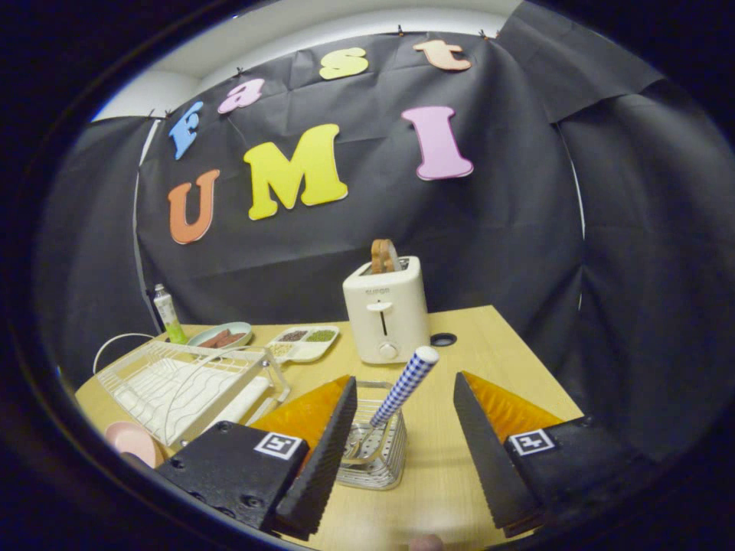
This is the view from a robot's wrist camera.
The nearer to the camera, of the point at (317, 201) and the point at (279, 337), is the point at (279, 337).
The depth of the point at (382, 307) is 35.2cm.
Depth comparison of the point at (334, 348) and the point at (513, 268): the farther is the point at (513, 268).
